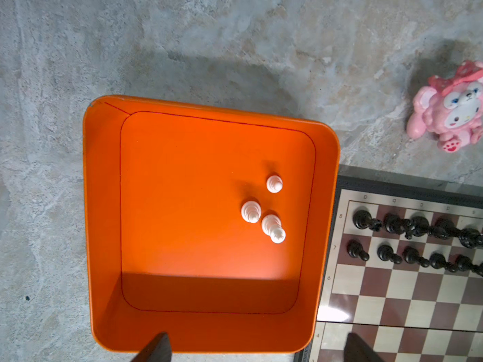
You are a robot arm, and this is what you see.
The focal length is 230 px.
If the gripper slid straight sideways into the pink toy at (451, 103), which side of the pink toy, as the camera sees it, would not take the hit, left or right? right
When packing items in order from the camera's right side to its left side, would the gripper be packed after the pink toy? yes
